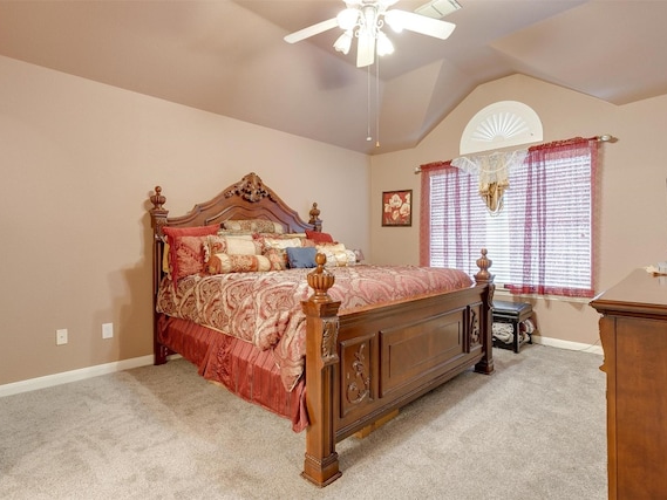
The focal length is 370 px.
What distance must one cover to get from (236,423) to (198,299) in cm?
97

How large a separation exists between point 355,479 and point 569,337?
326 cm

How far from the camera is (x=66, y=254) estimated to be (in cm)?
293

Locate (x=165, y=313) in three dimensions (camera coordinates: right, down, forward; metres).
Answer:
(-1.49, 0.56, 3.28)

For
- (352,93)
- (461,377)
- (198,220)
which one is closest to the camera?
(461,377)

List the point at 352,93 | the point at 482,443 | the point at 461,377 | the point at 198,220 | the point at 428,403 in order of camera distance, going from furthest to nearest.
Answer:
the point at 352,93
the point at 198,220
the point at 461,377
the point at 428,403
the point at 482,443

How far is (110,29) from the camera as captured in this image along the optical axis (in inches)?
108

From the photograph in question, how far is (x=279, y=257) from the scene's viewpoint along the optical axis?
341 cm

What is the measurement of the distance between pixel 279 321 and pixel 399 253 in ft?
12.1

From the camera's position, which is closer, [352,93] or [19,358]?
[19,358]

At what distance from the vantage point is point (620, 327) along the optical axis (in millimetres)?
1000

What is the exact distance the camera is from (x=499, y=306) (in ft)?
12.9

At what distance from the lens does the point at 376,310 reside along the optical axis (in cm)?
203

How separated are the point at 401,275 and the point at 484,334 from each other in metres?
1.15

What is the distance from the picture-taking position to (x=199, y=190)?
3742 millimetres

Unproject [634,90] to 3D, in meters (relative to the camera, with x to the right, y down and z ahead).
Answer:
(2.75, -1.46, 3.44)

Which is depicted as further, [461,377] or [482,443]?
[461,377]

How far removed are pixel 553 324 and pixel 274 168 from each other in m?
3.59

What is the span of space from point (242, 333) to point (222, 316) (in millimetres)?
291

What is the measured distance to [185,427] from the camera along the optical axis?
7.24 ft

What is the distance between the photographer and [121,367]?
127 inches

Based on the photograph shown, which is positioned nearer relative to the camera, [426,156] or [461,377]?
[461,377]

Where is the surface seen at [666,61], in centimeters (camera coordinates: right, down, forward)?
(272, -154, 309)
